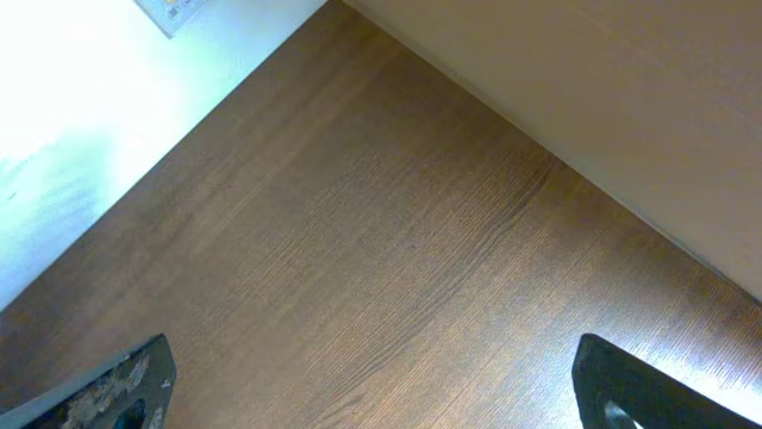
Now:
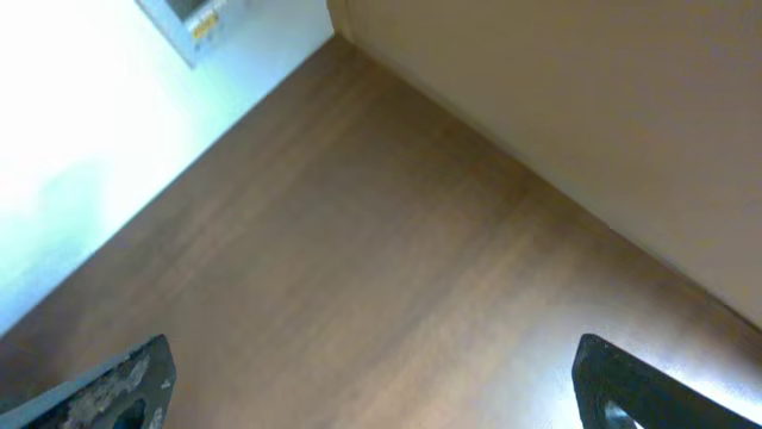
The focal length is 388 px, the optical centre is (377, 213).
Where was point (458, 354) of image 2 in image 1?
[469, 357]
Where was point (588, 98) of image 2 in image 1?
[633, 75]
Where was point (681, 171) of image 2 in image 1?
[742, 164]
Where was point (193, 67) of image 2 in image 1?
[170, 35]
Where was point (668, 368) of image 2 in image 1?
[699, 376]
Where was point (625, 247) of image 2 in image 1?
[656, 241]
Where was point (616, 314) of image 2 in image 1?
[643, 315]
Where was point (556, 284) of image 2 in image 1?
[578, 282]
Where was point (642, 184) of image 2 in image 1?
[687, 176]
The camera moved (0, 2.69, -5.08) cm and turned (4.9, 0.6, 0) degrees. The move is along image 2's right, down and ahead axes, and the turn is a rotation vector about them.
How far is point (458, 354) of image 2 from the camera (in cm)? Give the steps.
Same point in image 1: (469, 357)
Lens distortion: small
With the camera's turn undone = (469, 357) rotated by (-4.9, -0.6, 0) degrees = (468, 396)
Shift in y = 396 - 354 = 42 px
Pixels from centre = 396 - 213 = 183 px
Depth = (focal length * move down - pixels from centre * move ahead) / shift = (388 * 2.69 - 183 * (-5.08)) / 42 = (1043.72 - (-929.64)) / 42 = 1973.36 / 42 = 47.0 cm
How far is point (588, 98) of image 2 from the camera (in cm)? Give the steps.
Same point in image 1: (633, 75)
Lens distortion: small
With the camera's turn undone = (633, 75) rotated by (-4.9, -0.6, 0) degrees = (621, 112)
Shift in x = 621 - 588 = 33 px
Pixels from centre = 621 - 377 = 244 px
Depth = (focal length * move right - pixels from centre * move ahead) / shift = (388 * 0 - 244 * (-5.08)) / 33 = (0 - (-1239.52)) / 33 = 1239.52 / 33 = 37.6 cm
